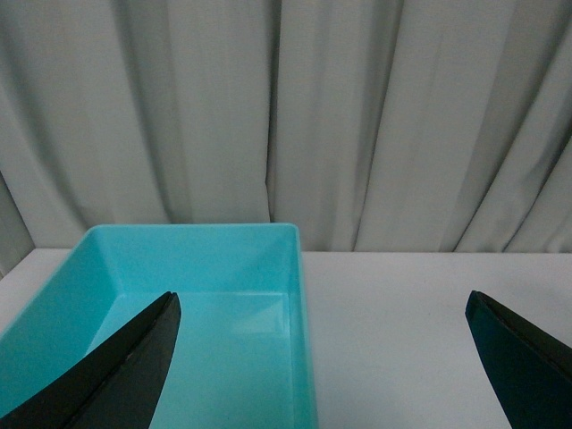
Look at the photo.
Measured left/right from the fingertips, the turquoise rectangular plastic bin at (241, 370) sits 5.4 cm left.
In the wrist view, the vertical jog that puts the tool tip in line with the turquoise rectangular plastic bin is 24.6 cm down.
Along where the gripper points, the separation between its tips and the turquoise rectangular plastic bin is 16.0 cm.
